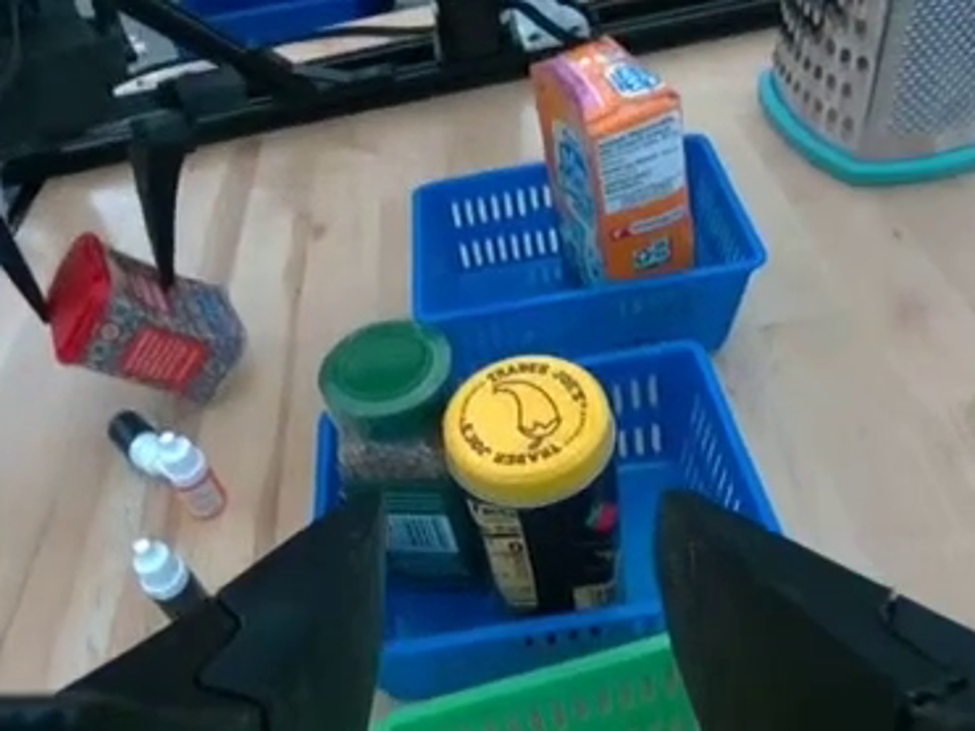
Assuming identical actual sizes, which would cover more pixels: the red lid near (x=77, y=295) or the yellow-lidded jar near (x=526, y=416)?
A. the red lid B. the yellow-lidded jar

B.

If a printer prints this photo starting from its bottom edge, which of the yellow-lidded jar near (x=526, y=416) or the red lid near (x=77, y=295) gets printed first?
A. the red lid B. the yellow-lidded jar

B.

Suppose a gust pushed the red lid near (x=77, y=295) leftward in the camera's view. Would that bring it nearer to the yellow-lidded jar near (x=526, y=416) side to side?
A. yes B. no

B.

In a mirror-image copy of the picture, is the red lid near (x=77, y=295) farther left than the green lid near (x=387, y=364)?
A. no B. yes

A.

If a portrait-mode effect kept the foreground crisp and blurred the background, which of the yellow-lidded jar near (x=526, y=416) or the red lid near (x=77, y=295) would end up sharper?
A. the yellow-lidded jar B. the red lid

A.

